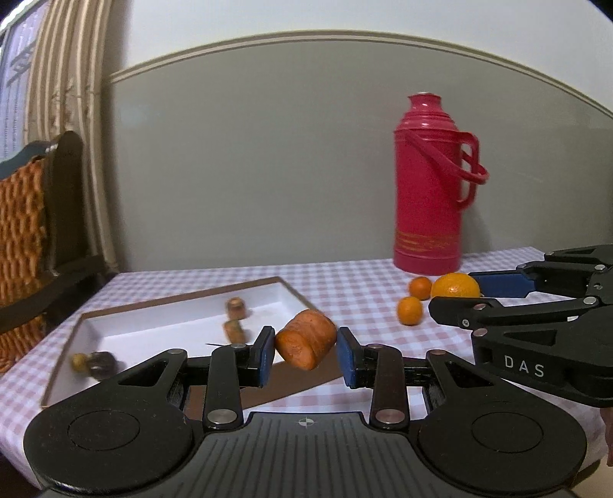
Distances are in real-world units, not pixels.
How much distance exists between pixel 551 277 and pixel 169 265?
763 mm

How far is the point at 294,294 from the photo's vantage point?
409mm

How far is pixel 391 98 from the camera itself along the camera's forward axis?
574 mm

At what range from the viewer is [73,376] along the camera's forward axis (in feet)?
0.794

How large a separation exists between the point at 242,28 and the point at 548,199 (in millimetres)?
1001

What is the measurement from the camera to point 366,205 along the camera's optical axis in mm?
653

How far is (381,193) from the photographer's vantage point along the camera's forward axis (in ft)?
2.114

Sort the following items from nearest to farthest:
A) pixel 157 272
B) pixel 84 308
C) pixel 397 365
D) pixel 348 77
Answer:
pixel 397 365
pixel 84 308
pixel 348 77
pixel 157 272

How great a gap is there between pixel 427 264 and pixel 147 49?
0.902 m

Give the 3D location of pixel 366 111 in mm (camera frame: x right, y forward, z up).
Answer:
(139, 585, 351)

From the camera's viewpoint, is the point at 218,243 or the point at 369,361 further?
the point at 218,243

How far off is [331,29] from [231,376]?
743 millimetres

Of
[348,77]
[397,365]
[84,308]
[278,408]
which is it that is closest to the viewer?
[397,365]

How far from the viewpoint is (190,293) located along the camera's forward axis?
405 millimetres

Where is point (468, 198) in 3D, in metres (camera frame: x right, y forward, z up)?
(0.313, 0.482, 0.126)

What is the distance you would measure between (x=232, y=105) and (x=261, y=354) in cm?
63.5

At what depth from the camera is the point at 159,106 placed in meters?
0.568

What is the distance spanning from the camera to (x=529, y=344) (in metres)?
0.086

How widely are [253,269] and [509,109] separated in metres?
0.820

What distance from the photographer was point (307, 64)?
1.801ft

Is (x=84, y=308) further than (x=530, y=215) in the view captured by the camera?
No

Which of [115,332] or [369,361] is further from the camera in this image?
[115,332]

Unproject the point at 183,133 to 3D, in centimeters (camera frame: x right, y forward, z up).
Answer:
(-29.5, 59.3, 31.3)
